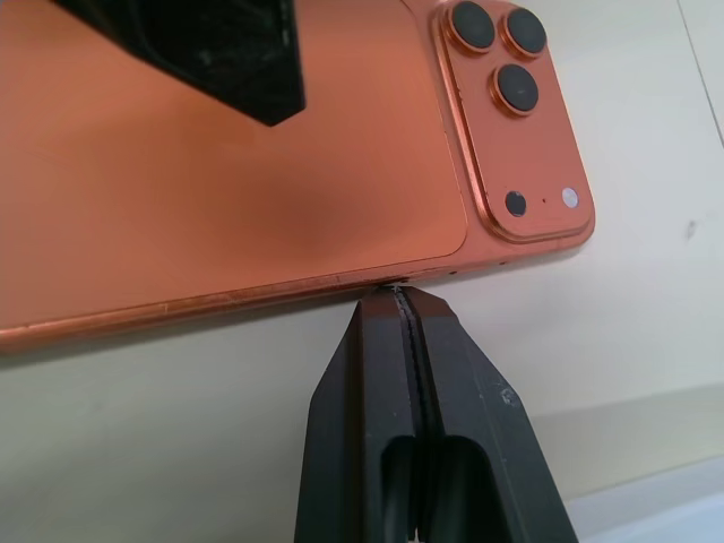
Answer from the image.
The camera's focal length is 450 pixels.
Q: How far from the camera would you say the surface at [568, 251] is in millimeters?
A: 125
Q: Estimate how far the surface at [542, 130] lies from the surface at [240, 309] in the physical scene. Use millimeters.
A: 91
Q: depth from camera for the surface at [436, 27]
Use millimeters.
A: 113
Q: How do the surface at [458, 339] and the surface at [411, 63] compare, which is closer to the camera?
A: surface at [458, 339]
